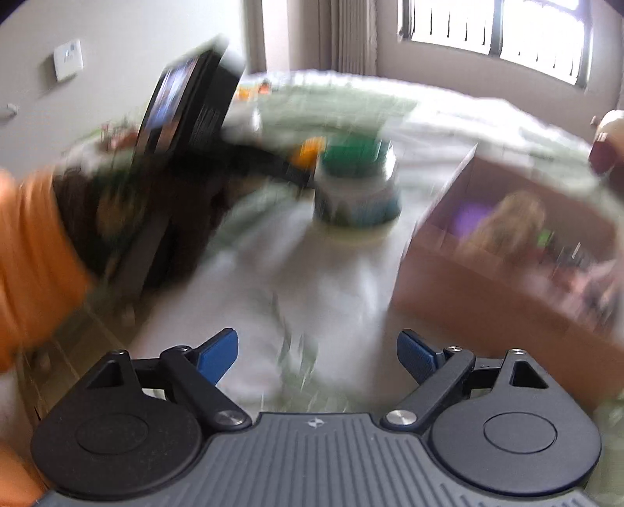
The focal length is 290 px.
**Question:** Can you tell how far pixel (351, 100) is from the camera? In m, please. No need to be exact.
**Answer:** Around 0.74 meters

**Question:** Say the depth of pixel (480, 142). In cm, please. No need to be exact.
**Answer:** Around 48 centimeters

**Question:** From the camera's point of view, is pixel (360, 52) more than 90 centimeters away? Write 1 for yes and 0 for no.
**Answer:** 1

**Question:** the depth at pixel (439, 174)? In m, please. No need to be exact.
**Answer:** Around 0.37 meters

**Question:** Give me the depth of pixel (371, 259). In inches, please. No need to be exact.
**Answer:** Around 10 inches

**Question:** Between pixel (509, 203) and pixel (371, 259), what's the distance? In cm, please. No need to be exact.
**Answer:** Around 14 centimeters

